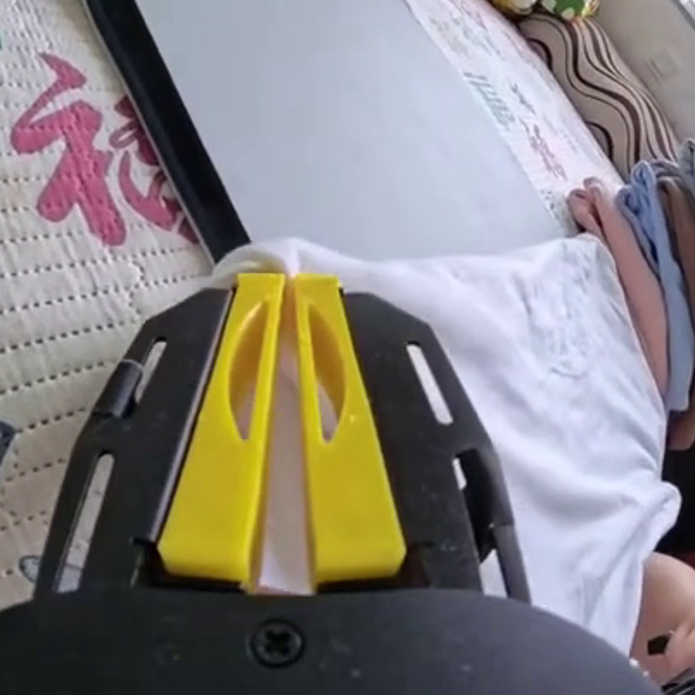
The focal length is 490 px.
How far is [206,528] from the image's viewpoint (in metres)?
0.068

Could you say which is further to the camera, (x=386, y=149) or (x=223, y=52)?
(x=386, y=149)

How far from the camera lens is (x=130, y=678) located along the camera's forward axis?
0.046m

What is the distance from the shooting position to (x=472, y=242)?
40.8 centimetres

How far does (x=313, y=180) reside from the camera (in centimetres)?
29.0

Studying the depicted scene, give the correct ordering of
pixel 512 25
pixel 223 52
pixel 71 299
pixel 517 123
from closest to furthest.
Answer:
1. pixel 71 299
2. pixel 223 52
3. pixel 517 123
4. pixel 512 25

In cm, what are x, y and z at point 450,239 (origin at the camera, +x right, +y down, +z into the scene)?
(8.4, -8.5, 38.1)

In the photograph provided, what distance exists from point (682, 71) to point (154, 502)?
222.5cm

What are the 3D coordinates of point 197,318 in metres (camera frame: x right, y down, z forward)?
(-0.032, -0.006, 0.100)

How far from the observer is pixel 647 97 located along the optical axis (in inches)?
56.24

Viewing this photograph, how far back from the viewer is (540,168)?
71.0cm

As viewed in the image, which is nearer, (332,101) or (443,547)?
(443,547)

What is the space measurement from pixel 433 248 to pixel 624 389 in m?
0.312

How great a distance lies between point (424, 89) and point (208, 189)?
359 millimetres

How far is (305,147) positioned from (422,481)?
27.1cm

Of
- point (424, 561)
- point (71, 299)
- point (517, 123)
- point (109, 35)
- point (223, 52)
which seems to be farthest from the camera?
point (517, 123)

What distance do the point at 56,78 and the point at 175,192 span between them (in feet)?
0.315

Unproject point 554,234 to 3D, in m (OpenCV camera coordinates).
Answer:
(0.263, -0.133, 0.575)

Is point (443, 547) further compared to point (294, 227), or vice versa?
point (294, 227)

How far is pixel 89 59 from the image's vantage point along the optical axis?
0.222 m

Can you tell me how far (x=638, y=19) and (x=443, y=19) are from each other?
1431 mm

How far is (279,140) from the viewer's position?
28.2 centimetres

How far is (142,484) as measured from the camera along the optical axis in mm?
71
